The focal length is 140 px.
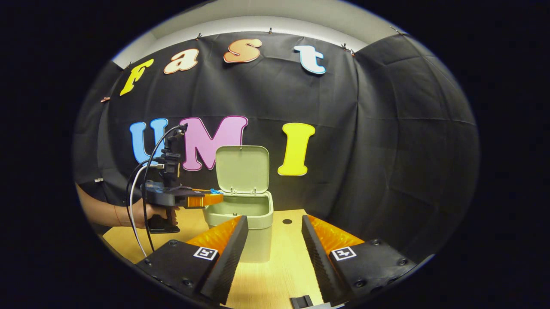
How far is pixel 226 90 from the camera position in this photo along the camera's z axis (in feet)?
1.791

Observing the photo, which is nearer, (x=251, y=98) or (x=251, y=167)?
(x=251, y=167)

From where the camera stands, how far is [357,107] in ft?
2.051

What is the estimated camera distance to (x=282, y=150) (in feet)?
2.130

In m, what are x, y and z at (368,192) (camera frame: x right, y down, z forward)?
(0.480, 0.186, 0.573)

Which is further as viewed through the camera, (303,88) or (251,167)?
(303,88)

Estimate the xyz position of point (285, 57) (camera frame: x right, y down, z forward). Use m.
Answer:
(0.057, -0.615, 0.538)

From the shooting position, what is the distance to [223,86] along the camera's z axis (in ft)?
1.768

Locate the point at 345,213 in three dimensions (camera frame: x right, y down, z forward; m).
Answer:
(0.409, 0.351, 0.679)

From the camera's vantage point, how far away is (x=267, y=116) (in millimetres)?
598

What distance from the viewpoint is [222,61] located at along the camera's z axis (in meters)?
0.503

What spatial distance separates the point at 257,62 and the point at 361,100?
0.601m

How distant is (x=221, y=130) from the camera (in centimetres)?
58.3

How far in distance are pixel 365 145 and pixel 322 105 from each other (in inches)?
12.64

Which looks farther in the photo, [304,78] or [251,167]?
[304,78]

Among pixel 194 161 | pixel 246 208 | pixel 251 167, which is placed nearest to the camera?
pixel 251 167

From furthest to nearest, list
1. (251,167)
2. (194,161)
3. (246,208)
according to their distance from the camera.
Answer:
(194,161), (246,208), (251,167)

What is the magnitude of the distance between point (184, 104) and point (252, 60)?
425 mm

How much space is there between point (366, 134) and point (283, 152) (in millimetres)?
450

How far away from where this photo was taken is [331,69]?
57.2cm

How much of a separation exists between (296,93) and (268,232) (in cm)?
65.4

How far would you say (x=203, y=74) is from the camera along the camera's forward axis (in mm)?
502

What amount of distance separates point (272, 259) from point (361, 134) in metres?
0.780
